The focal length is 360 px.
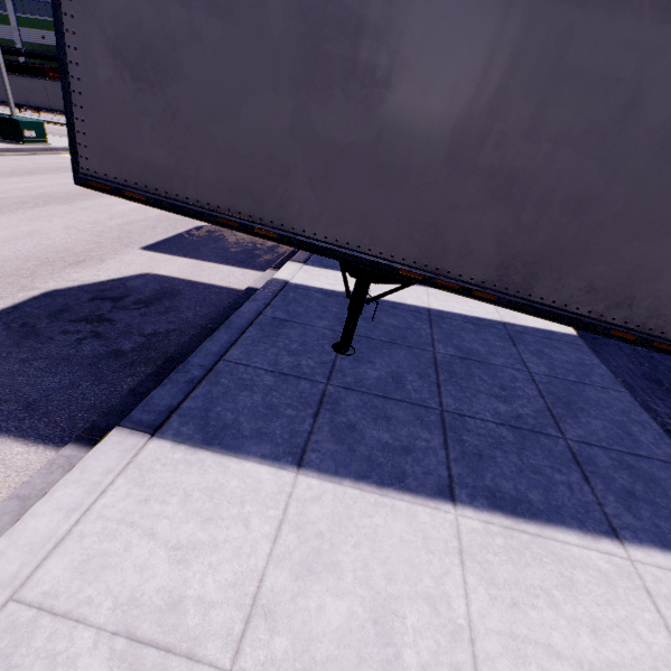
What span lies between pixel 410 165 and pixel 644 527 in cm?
359

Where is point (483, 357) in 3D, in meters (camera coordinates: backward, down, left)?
(-4.97, 0.31, -2.02)

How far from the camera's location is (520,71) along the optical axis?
2.90 metres

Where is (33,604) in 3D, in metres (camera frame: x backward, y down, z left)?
(-1.87, 1.44, 1.62)

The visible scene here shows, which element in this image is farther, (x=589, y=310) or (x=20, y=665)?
(x=589, y=310)

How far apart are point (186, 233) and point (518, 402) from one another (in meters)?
8.29

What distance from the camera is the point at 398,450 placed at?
323 cm

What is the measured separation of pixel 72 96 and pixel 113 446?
3.50 m

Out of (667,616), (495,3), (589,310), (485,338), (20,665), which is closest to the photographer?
(20,665)

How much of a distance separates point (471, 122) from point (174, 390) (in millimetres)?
3625

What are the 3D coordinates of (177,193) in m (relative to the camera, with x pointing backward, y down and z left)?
(-3.83, -1.53, 1.71)

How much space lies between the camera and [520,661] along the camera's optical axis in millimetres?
2001

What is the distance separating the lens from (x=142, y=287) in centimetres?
597

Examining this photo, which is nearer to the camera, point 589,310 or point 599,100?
point 599,100

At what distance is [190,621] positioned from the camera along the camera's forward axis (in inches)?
75.6

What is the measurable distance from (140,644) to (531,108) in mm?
4479

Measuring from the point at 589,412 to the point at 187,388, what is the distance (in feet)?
14.6

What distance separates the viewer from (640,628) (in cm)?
225

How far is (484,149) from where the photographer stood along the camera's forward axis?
10.4 feet

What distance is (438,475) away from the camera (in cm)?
306

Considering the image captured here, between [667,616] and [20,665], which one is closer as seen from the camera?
[20,665]

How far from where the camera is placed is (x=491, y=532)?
105 inches

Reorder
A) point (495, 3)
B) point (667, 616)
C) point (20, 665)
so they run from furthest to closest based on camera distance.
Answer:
point (495, 3) > point (667, 616) > point (20, 665)
